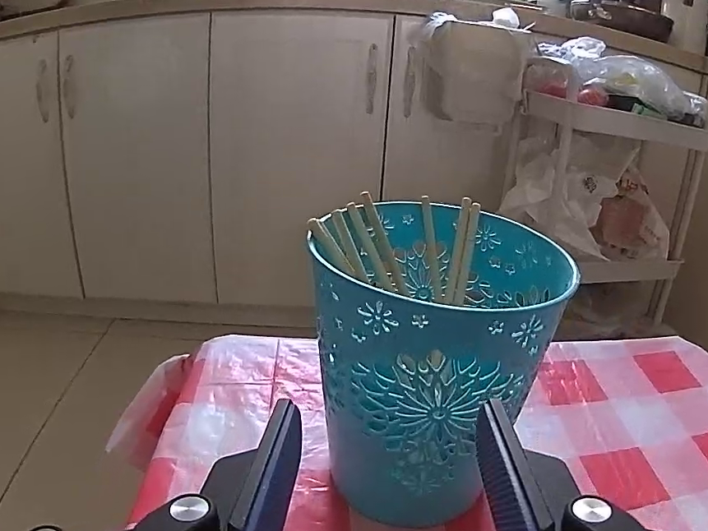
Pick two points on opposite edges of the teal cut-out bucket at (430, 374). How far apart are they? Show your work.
Actual size ≈ 10.8 cm
Opposite edges: (322, 373), (544, 350)
Apparent size = sqrt((544 - 322)^2 + (373 - 350)^2) = 223 px
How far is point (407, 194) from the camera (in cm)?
107.1
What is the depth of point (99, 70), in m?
0.891
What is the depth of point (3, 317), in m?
1.116
